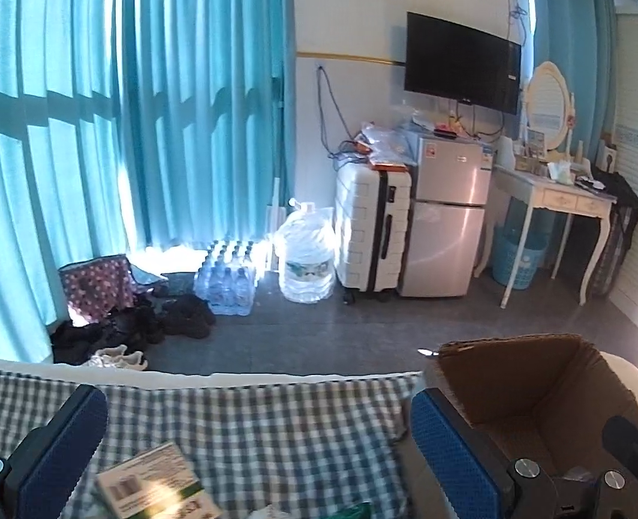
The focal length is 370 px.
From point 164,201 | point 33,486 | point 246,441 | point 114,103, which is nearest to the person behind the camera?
point 33,486

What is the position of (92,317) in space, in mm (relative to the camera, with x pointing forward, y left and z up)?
(1378, 975, -245)

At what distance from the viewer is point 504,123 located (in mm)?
1867

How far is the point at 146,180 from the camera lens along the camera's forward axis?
6.084 ft

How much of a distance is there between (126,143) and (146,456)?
6.170 feet

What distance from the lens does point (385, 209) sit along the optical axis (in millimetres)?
1602

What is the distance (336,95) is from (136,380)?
1.697 metres

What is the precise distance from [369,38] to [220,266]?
1363mm

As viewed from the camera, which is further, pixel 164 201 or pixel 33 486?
pixel 164 201

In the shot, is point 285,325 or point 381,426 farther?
point 285,325

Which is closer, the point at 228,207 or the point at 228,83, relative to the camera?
the point at 228,83

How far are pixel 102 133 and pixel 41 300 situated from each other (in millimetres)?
902

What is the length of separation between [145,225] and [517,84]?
2297mm

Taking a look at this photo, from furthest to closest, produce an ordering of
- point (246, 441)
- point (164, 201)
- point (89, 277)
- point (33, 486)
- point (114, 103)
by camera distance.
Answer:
point (164, 201) > point (114, 103) > point (89, 277) > point (246, 441) > point (33, 486)

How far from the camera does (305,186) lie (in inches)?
76.38

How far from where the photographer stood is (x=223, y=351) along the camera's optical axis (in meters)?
1.389

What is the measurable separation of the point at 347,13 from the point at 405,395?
71.29 inches

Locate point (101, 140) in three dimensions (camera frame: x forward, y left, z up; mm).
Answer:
(1525, 1040, 612)

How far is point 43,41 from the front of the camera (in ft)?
2.994

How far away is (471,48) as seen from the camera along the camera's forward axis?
5.300 ft

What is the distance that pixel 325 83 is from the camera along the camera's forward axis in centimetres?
172.8

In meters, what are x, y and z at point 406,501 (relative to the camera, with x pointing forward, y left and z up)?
(0.308, -0.099, -0.237)

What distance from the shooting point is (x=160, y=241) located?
6.654ft
